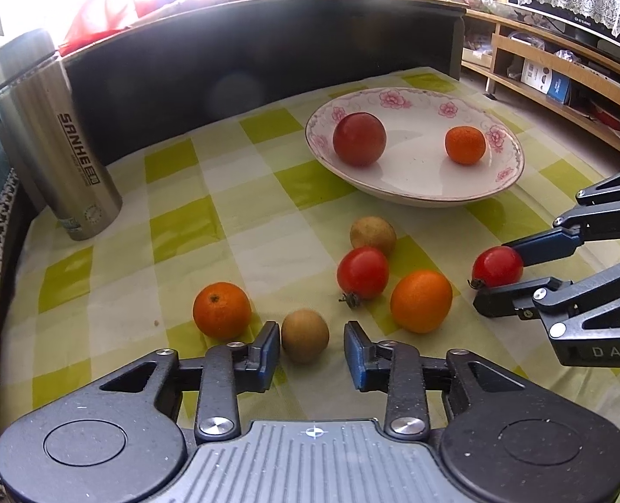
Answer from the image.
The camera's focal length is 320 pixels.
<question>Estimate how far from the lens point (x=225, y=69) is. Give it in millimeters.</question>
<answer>Around 308 mm.</answer>
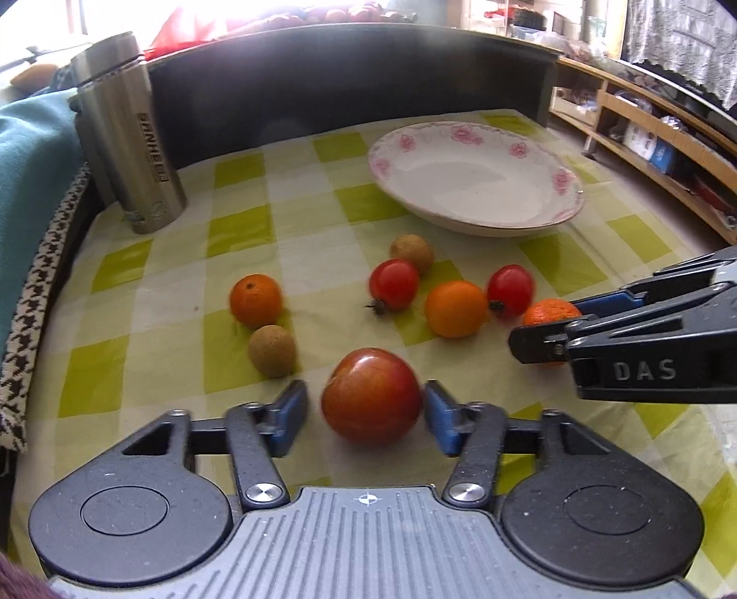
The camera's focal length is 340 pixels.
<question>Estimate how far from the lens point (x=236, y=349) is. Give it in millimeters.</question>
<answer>Around 185 mm.</answer>
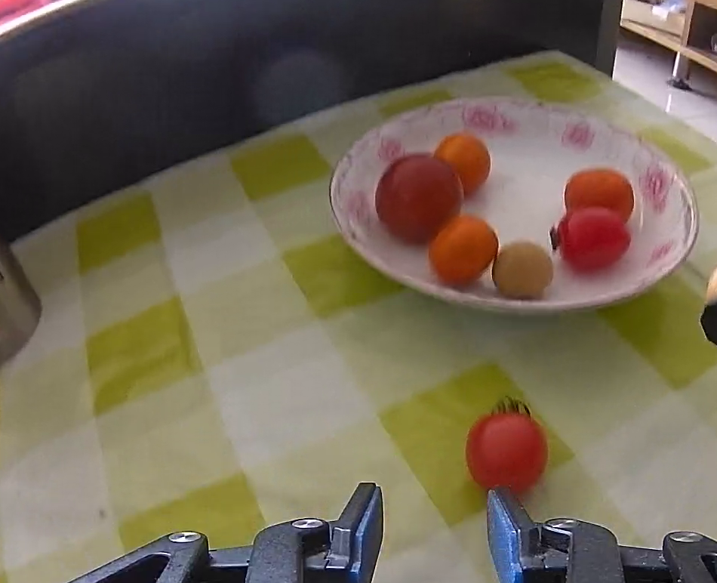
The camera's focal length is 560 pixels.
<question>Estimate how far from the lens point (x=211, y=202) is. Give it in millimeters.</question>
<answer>Around 342 mm.</answer>
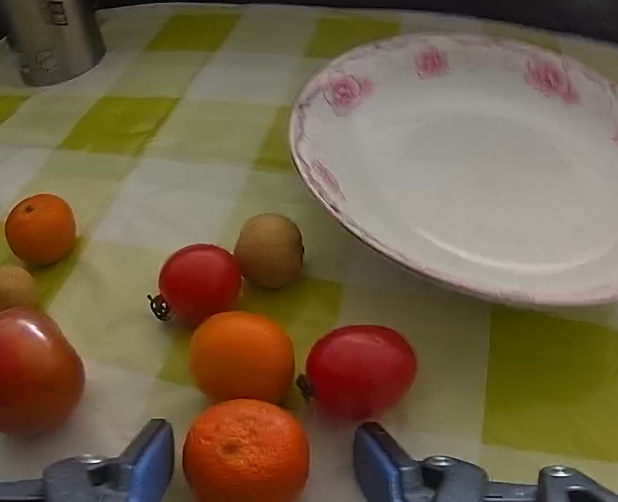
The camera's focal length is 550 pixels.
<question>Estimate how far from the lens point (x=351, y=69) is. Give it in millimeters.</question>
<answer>Around 259 mm.</answer>
